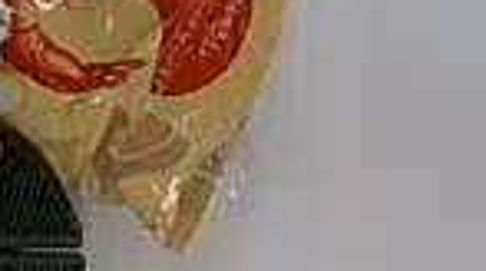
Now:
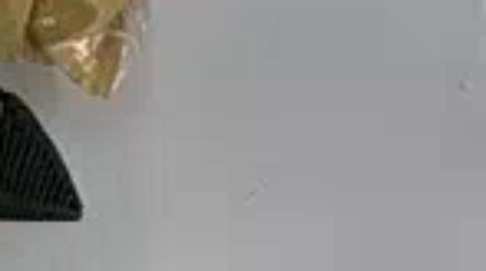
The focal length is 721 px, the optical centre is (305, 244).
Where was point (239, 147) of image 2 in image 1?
[394, 189]
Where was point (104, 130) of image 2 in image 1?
[254, 182]
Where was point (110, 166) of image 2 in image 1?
[263, 222]
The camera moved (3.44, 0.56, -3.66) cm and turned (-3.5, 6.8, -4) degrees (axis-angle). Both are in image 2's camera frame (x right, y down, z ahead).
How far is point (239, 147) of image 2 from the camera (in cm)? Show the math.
In image 1: (394, 189)
Lens distortion: small
Without the rotation = (394, 189) rotated by (3.5, -6.8, 4) degrees = (313, 148)
Shift in x = 313 − 239 = 74 px
Pixels from centre = 313 − 305 = 8 px
Depth = (focal length × move right − pixels from centre × move ahead) / shift = (721 × 3.44 − 8 × (-3.66)) / 74 = (2480.24 − (-29.28)) / 74 = 2509.52 / 74 = 33.9 cm
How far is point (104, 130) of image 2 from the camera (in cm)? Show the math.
In image 1: (254, 182)
Lens distortion: small
Without the rotation = (254, 182) rotated by (3.5, -6.8, 4) degrees = (172, 129)
Shift in x = 172 − 104 = 68 px
Pixels from centre = 172 − 305 = -133 px
Depth = (focal length × move right − pixels from centre × move ahead) / shift = (721 × 3.44 − (-133) × (-3.66)) / 68 = (2480.24 − 486.78) / 68 = 1993.46 / 68 = 29.3 cm
